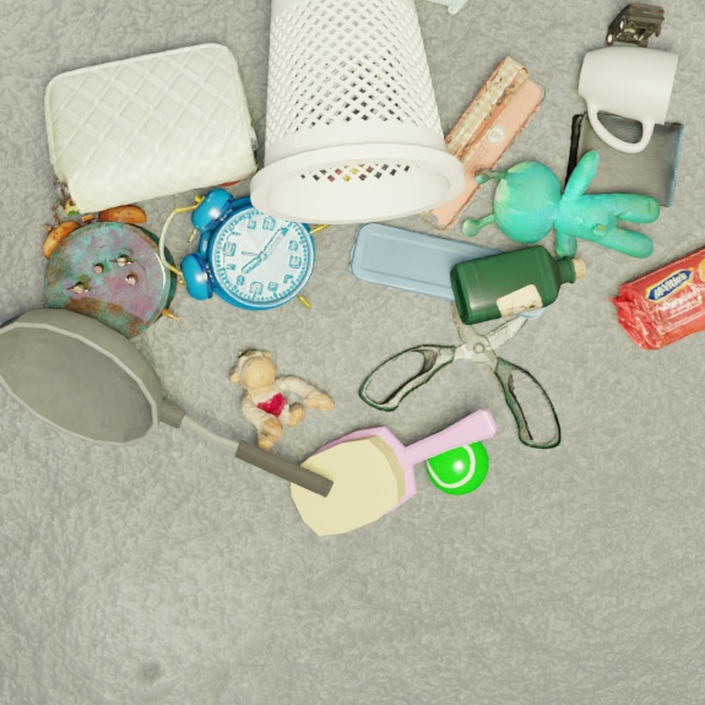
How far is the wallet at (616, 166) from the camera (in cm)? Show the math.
Opposite edges: (569, 148), (678, 164)
Real size across the view ≈ 11.3 cm
Size in the image = √((678 − 569)² + (164 − 148)²) = 110 px
Focal length ≈ 1130 px
Depth = focal length × real size / size in the image = 1130 × 11.3 / 110 = 116.1 cm
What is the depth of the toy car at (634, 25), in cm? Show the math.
Opposite edges: (608, 26), (662, 25)
Real size across the view ≈ 5.3 cm
Size in the image = √((662 − 608)² + (26 − 25)²) = 54 px
Depth = focal length × real size / size in the image = 1130 × 5.3 / 54 = 110.9 cm
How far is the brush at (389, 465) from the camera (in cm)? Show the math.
Opposite edges: (296, 511), (492, 413)
Real size across the view ≈ 21.9 cm
Size in the image = √((492 − 296)² + (511 − 413)²) = 219 px
Depth = focal length × real size / size in the image = 1130 × 21.9 / 219 = 113.0 cm
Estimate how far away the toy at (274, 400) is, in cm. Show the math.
Opposite edges: (245, 350), (295, 426)
Real size across the view ≈ 9.3 cm
Size in the image = √((295 − 245)² + (426 − 350)²) = 91 px
Depth = focal length × real size / size in the image = 1130 × 9.3 / 91 = 115.5 cm
